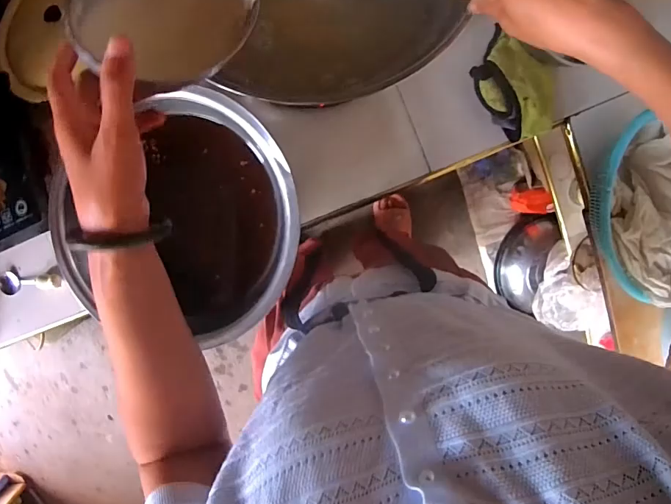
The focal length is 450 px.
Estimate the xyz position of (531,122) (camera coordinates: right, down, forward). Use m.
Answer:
(0.261, -0.167, 0.544)

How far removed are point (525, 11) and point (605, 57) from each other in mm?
64

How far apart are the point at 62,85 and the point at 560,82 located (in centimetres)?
59.8

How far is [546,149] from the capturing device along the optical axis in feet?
3.301

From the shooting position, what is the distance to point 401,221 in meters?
1.414

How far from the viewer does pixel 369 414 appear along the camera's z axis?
0.252m

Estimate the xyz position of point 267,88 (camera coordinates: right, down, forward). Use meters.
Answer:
(-0.072, -0.170, 0.448)

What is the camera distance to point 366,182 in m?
0.581

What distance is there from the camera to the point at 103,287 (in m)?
0.258

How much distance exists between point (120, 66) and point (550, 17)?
0.867 ft

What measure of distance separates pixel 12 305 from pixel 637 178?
0.964m

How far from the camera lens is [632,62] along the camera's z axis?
21.7 centimetres

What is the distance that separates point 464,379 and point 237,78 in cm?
36.2

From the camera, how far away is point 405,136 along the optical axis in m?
0.577

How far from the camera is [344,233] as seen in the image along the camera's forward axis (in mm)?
1403

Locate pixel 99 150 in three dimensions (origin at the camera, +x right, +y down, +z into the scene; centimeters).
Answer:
(-13.3, -5.3, 22.5)

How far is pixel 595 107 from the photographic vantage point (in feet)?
1.883
